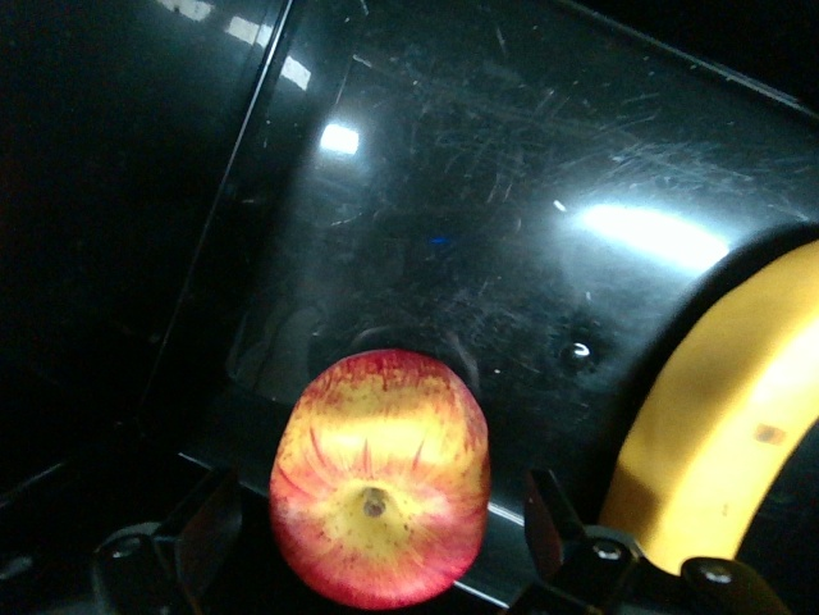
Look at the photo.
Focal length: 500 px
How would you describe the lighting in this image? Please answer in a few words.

Dim, with bright reflected glare.

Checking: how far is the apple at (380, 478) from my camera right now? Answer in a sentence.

The camera sees the apple at (380, 478) at a depth of 13.0 cm.

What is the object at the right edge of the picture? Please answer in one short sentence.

It is a yellow banana.

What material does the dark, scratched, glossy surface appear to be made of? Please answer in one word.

Plastic

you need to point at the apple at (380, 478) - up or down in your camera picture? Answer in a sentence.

In the wrist camera image, pointing straight at the apple at (380, 478) requires the gripper to move up.

